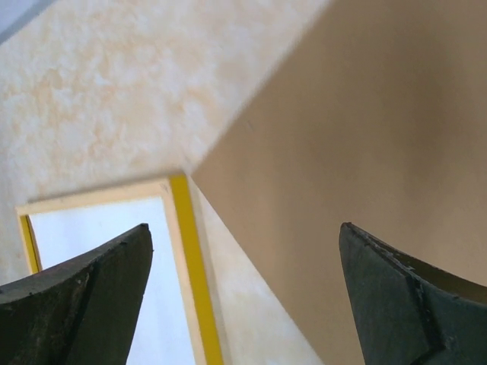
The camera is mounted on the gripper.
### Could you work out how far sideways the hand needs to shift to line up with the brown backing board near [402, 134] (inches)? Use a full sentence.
I need to move sideways to line up with the brown backing board near [402, 134], and the move is 3.7 inches to the right.

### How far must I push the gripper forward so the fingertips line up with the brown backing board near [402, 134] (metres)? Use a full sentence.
Along where the gripper points, the separation between its tips and the brown backing board near [402, 134] is 0.069 metres.

